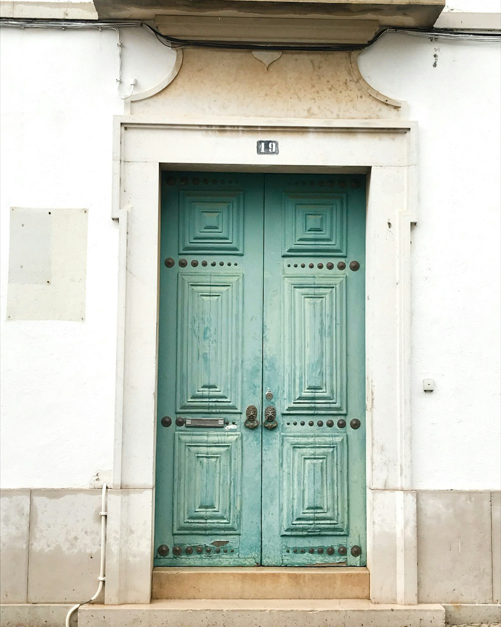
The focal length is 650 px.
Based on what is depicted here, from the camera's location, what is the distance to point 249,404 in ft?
15.5

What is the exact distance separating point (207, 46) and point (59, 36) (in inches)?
41.3

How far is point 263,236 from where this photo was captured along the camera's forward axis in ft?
15.8

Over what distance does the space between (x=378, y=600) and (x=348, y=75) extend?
3.65 m

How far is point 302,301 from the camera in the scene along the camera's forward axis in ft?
15.7

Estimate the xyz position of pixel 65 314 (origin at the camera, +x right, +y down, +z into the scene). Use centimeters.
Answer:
(-128, 1, 452)

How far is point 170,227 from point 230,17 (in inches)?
59.1

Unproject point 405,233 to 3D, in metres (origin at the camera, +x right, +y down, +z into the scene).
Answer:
(1.08, -0.56, 4.56)

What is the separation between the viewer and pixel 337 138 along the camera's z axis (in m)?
4.61

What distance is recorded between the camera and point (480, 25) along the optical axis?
464cm

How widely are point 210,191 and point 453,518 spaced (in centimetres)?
289

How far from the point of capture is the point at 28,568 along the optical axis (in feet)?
14.3

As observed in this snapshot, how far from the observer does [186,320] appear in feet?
15.6

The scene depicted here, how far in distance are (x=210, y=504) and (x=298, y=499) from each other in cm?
63

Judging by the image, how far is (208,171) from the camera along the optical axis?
4.79 meters

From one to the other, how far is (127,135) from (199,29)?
2.91ft

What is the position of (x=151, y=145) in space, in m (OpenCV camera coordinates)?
(-0.70, -1.18, 4.57)

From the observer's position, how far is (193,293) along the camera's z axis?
477cm
